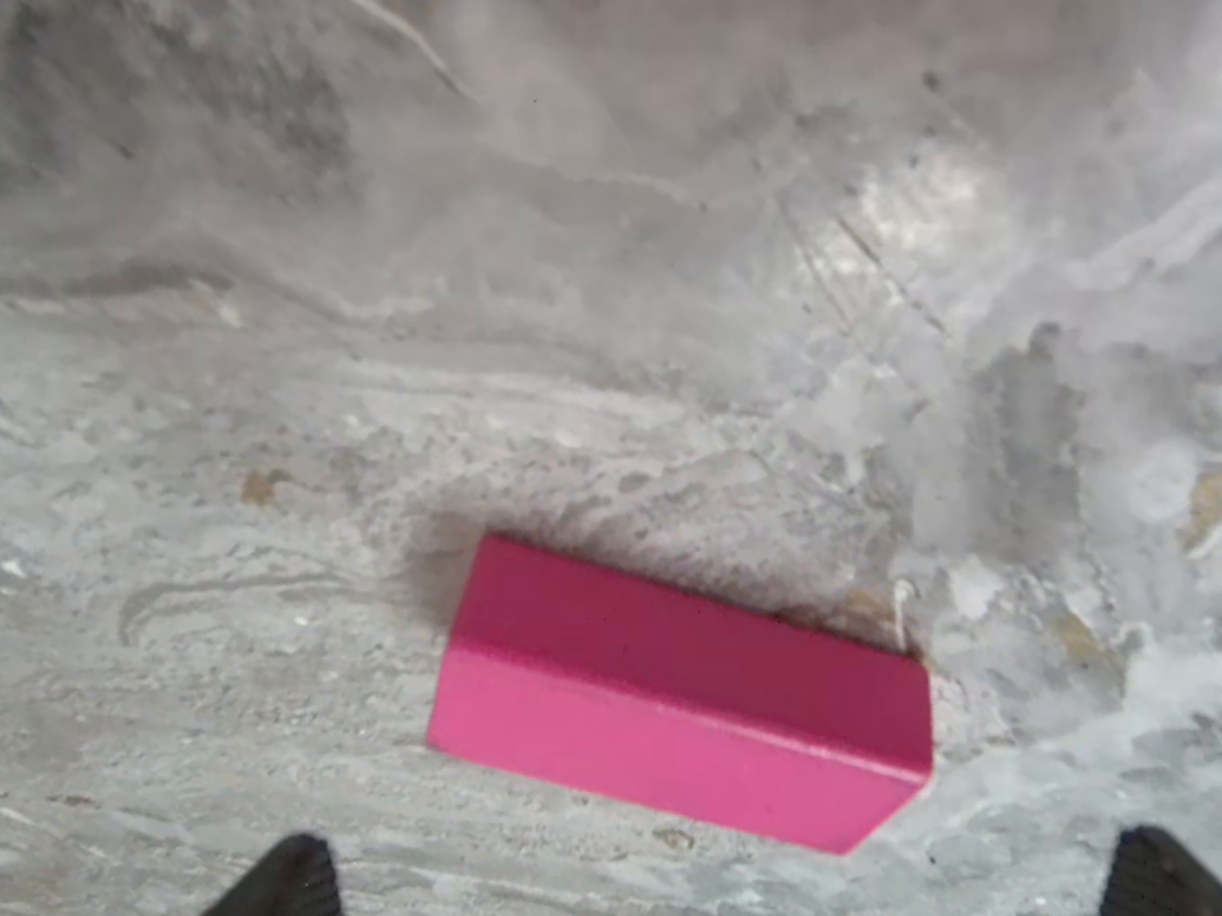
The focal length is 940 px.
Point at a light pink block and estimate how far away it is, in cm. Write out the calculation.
Position in the image: (622, 689)
Edge pixels: (452, 639), (930, 778)
Size in the image = sqrt((930 - 452)**2 + (778 - 639)**2) = 498 px
Real size ~ 5.8 cm
Distance = focal length * real size / size in the image = 940 * 5.8 / 498 = 10.9 cm
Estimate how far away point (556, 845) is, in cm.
17.9
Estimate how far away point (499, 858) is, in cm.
18.7
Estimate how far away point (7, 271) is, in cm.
9.4
